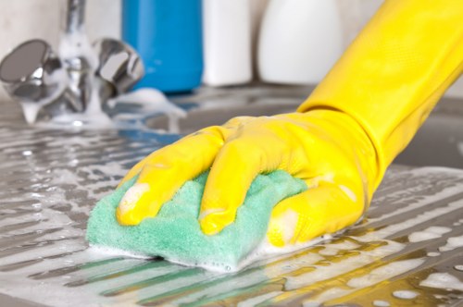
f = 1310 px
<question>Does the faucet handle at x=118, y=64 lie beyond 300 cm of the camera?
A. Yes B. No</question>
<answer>B</answer>
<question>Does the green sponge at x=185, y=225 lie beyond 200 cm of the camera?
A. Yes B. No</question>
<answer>B</answer>
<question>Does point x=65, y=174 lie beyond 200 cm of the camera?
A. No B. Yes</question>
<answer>A</answer>
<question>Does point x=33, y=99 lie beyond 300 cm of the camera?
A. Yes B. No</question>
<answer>B</answer>
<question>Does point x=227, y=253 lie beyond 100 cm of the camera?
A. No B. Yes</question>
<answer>A</answer>
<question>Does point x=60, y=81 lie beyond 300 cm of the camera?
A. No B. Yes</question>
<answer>A</answer>
